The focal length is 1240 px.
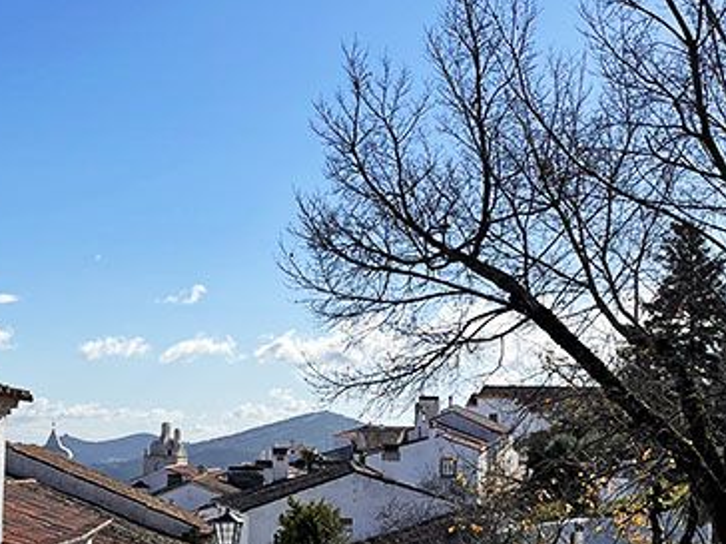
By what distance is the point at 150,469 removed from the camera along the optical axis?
76280mm

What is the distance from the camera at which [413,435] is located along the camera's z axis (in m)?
53.2

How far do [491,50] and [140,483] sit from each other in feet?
194

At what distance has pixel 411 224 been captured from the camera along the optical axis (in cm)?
886

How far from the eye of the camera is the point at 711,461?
7.84 metres

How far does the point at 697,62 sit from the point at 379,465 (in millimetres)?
46345

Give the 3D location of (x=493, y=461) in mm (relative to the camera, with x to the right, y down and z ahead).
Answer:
(3572, 5192, 33485)

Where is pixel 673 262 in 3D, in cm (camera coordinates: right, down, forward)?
(216, -6, 860)

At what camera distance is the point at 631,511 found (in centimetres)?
1309

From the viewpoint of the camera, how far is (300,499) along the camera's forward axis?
4884 centimetres

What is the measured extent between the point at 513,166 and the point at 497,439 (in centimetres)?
4362

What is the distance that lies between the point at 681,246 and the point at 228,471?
59.6 m

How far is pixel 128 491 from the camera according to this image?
33.4 meters

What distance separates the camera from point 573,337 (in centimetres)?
848

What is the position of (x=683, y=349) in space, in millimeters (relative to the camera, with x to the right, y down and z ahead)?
(2164, 532, 8317)

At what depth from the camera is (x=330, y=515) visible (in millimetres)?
42891
